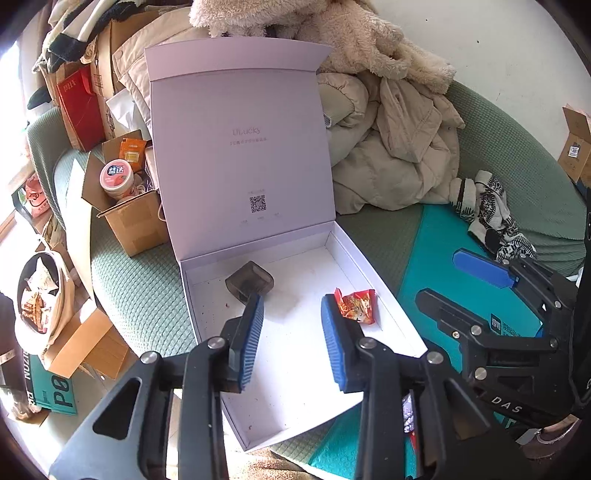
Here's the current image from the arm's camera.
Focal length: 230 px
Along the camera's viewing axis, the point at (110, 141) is 11 inches out.
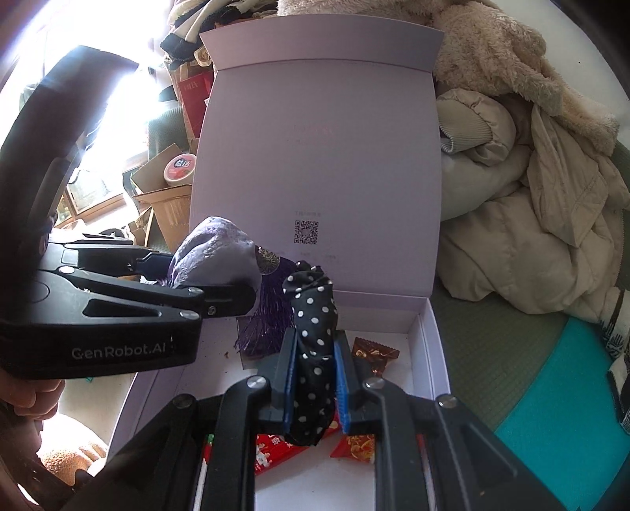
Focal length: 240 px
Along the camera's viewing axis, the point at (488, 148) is 8 inches out.
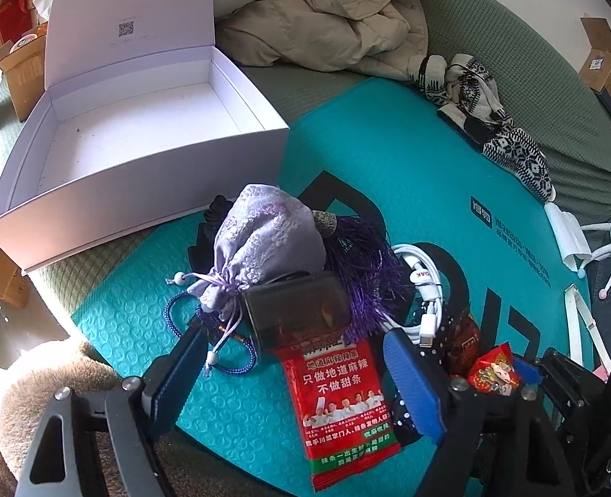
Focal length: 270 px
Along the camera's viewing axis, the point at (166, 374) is 3 inches out.
